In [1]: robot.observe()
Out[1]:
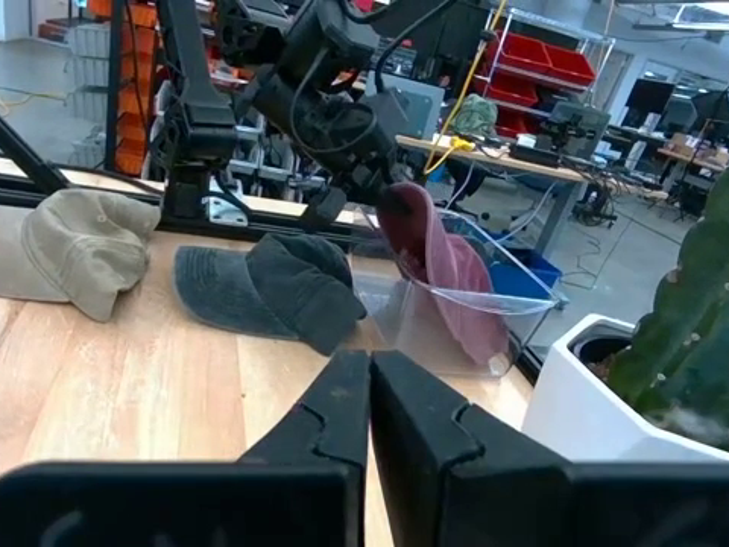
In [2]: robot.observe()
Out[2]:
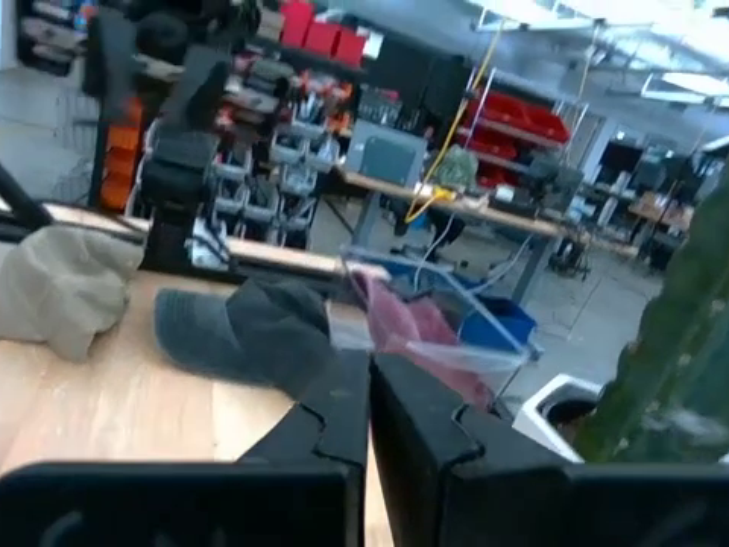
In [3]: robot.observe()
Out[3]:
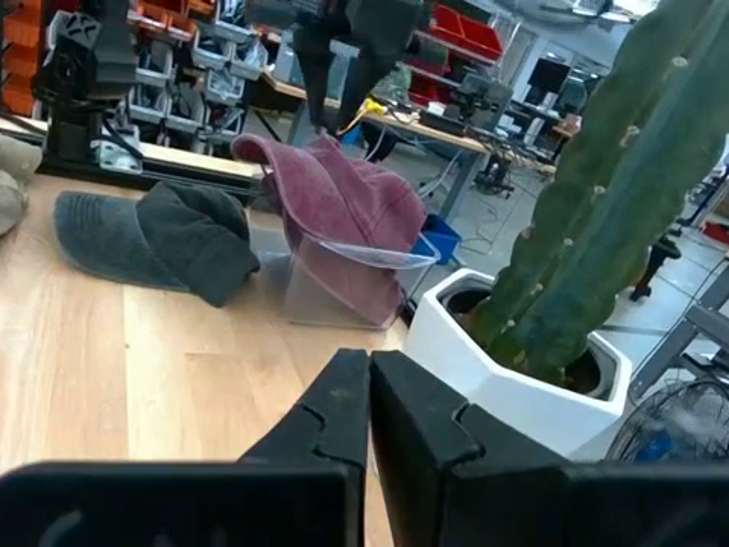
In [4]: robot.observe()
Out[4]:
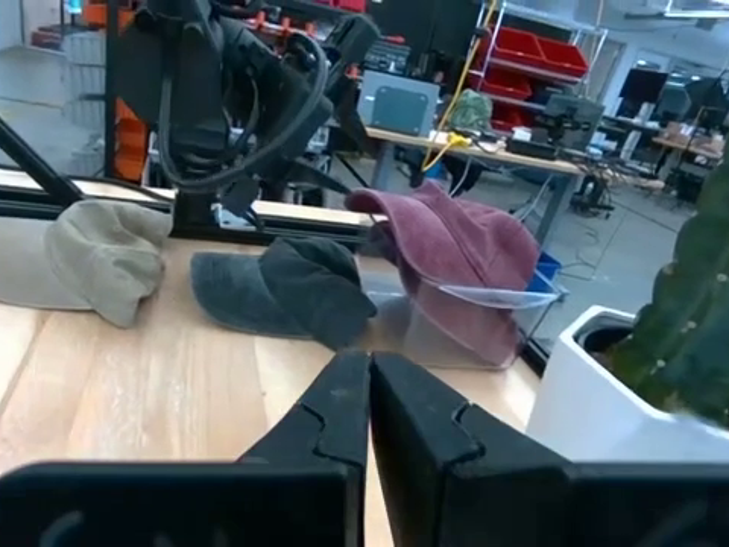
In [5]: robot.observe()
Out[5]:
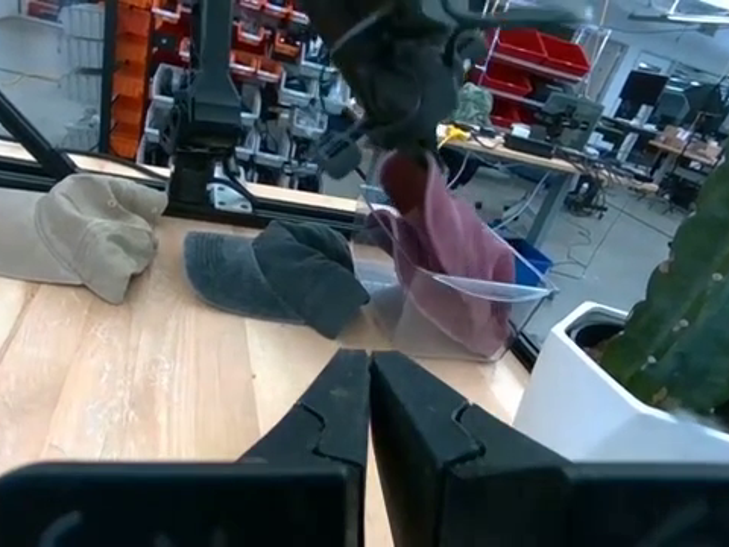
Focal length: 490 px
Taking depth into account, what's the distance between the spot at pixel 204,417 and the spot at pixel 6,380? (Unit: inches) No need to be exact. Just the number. 5
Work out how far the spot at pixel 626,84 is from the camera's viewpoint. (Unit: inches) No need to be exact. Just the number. 178
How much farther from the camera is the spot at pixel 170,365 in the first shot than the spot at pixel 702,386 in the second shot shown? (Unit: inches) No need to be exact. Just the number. 5
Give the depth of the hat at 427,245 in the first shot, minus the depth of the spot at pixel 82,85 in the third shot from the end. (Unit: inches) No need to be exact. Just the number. -3
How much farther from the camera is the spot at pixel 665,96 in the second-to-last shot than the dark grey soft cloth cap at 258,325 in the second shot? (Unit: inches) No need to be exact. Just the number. 161
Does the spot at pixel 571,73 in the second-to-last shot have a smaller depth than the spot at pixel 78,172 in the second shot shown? no
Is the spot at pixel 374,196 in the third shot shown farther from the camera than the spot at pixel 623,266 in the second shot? no
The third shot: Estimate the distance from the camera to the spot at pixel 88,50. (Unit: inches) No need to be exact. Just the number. 19
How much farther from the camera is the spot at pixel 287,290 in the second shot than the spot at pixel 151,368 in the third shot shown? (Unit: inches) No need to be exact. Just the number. 7
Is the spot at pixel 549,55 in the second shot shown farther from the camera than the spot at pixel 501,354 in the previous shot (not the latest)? yes
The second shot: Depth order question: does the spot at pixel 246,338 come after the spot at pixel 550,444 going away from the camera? yes
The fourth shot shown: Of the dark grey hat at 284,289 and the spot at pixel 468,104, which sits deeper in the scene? spot at pixel 468,104
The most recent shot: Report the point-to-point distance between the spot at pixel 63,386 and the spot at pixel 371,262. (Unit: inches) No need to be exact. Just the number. 16
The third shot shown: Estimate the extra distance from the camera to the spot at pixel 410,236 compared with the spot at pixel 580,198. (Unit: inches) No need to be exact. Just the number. 10
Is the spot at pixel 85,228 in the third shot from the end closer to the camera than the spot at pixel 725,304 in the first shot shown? no
